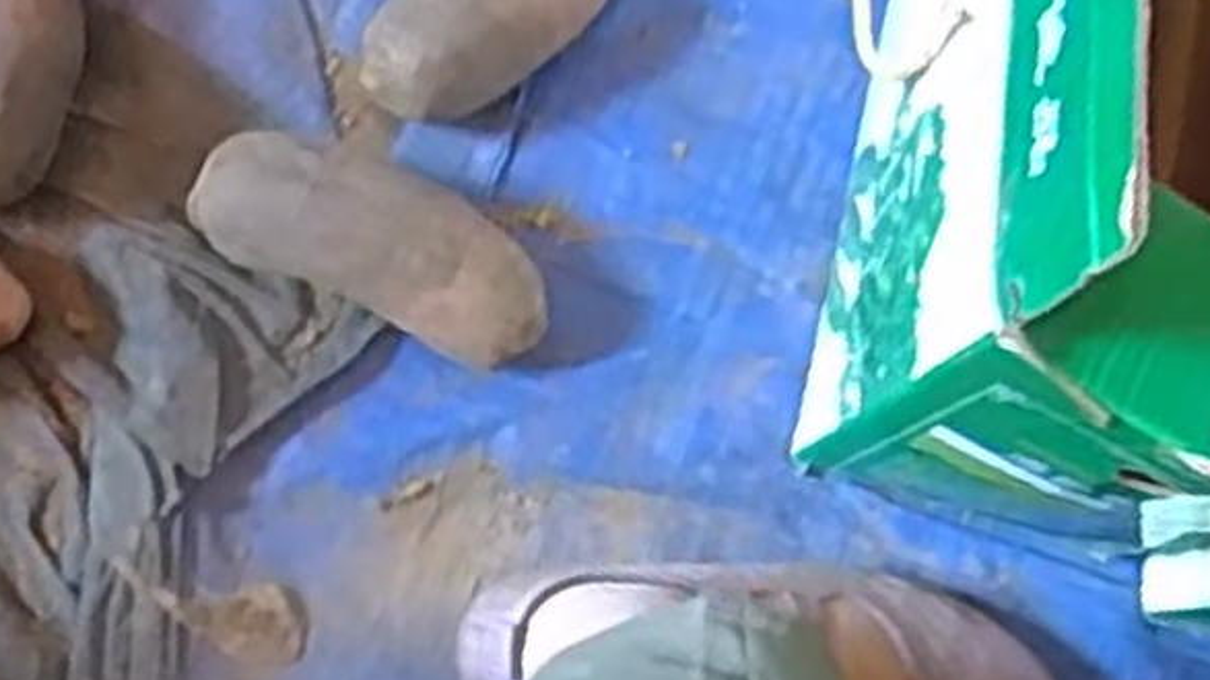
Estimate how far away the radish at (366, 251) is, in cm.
70.1
